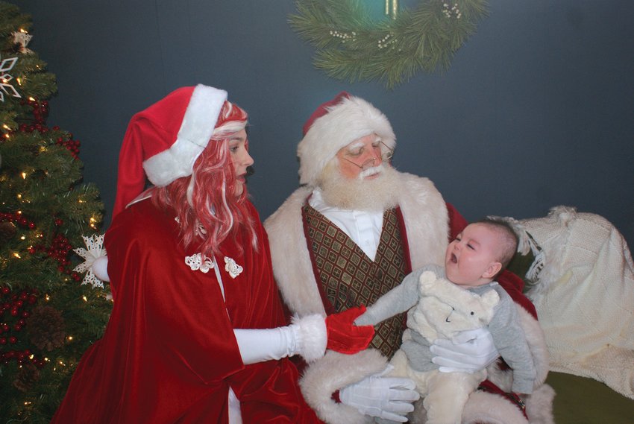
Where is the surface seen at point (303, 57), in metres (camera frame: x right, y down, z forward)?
(-0.08, -1.00, 3.22)

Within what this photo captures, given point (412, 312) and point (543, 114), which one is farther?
point (543, 114)

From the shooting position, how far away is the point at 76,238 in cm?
284

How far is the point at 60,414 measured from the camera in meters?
2.03

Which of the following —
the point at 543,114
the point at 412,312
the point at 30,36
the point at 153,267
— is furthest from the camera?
the point at 543,114

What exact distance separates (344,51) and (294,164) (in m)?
0.81

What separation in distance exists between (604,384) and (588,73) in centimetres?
198

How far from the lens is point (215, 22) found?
10.4 feet

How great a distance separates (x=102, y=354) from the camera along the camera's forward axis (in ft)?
6.68

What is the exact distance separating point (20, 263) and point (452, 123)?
2.67 m

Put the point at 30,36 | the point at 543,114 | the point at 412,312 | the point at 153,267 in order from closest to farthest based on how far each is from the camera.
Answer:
1. the point at 153,267
2. the point at 412,312
3. the point at 30,36
4. the point at 543,114

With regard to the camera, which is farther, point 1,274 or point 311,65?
point 311,65

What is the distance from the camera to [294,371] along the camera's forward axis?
2.26 meters

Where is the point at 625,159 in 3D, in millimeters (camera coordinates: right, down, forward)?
(2135, -367, 3453)

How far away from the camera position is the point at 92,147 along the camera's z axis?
3.37 meters

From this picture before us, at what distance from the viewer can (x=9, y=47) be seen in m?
2.66

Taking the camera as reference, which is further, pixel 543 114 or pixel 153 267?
pixel 543 114

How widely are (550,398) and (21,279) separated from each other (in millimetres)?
2640

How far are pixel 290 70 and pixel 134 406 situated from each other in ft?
7.24

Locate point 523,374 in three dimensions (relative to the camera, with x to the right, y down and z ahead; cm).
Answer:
(88, 69, 213)

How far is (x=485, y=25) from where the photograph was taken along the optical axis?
3217 millimetres

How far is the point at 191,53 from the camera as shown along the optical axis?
319 cm

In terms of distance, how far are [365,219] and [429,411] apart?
93cm
